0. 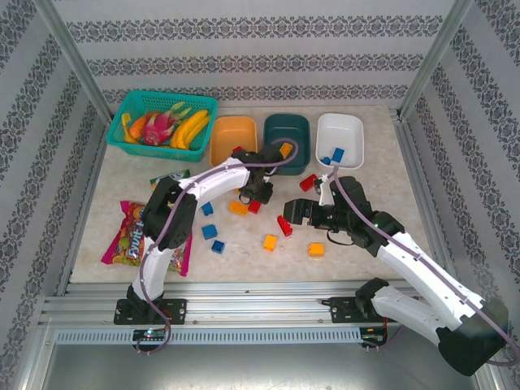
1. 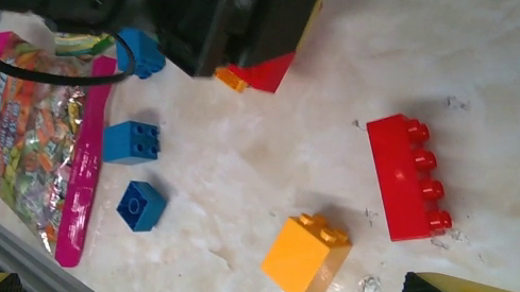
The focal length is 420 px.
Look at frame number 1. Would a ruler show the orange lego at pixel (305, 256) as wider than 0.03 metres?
yes

